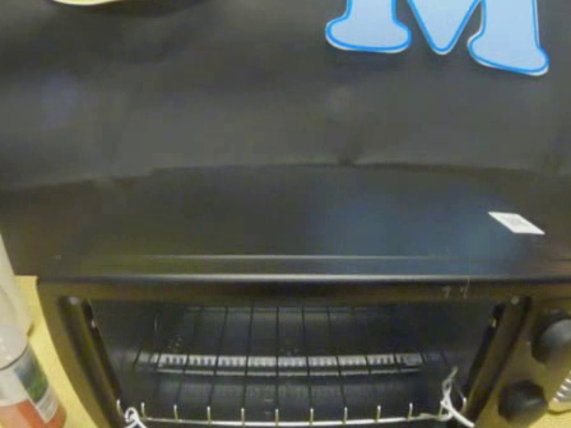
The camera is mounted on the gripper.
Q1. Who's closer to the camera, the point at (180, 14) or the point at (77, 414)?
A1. The point at (77, 414), I think.

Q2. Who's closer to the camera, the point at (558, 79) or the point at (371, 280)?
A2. The point at (371, 280), I think.

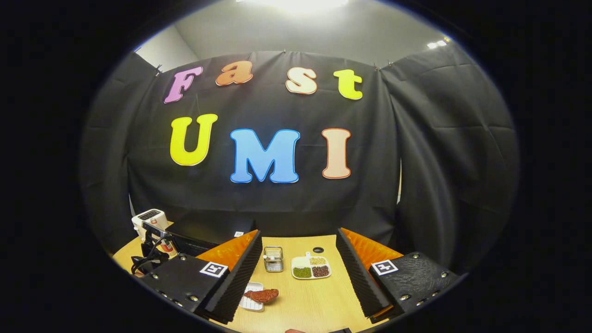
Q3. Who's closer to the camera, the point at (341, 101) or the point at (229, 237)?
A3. The point at (229, 237), I think.

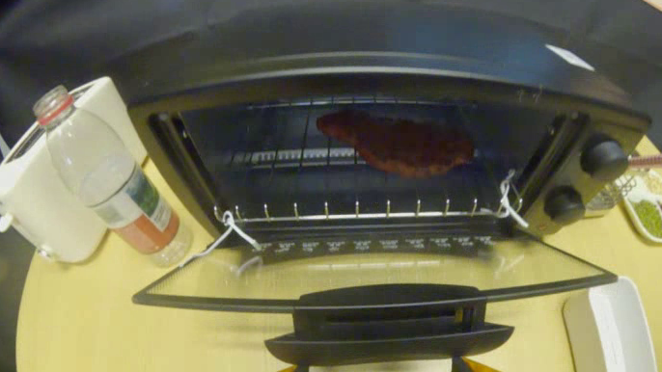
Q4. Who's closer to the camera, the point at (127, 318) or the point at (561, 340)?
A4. The point at (561, 340), I think.

